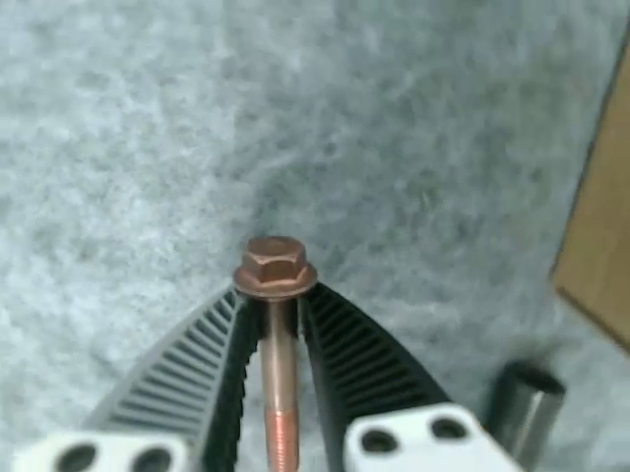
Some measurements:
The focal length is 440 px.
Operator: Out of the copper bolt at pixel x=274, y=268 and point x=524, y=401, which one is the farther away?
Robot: point x=524, y=401
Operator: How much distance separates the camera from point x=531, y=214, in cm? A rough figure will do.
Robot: about 13 cm
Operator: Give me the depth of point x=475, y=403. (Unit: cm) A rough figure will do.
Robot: about 15 cm
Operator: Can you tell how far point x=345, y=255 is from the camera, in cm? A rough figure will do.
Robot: about 13 cm
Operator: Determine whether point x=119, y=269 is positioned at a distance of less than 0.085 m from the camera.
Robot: nope
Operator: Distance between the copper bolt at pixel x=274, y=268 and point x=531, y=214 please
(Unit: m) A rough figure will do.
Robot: about 0.08 m
